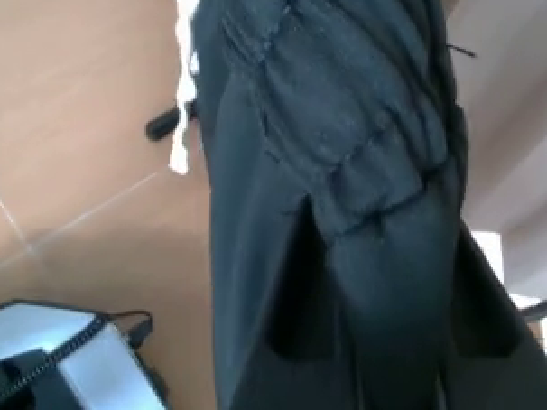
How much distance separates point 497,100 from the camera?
1057 mm

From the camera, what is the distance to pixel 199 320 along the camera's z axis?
4.199 feet

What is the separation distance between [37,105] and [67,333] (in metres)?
0.66

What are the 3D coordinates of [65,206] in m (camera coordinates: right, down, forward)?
(-0.457, 0.004, 1.328)

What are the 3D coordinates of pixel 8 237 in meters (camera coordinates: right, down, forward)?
(-0.561, 0.069, 1.282)

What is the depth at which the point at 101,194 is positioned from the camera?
1.35m

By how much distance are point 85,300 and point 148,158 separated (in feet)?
1.16

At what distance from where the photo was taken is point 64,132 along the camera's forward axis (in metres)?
1.39

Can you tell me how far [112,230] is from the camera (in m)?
1.32

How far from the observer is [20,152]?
1.36 metres

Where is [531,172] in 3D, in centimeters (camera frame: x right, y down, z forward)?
(50.9, -6.4, 109.5)

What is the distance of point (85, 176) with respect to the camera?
1.36 m

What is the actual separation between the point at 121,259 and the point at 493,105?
84.7cm

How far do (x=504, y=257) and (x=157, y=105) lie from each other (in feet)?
3.04

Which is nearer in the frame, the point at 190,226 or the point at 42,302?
the point at 42,302

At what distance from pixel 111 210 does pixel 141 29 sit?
1.599 feet

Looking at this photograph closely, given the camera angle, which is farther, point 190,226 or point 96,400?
point 190,226

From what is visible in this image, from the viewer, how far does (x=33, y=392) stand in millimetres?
927

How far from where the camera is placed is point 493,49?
981 mm

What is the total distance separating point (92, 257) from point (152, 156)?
271mm
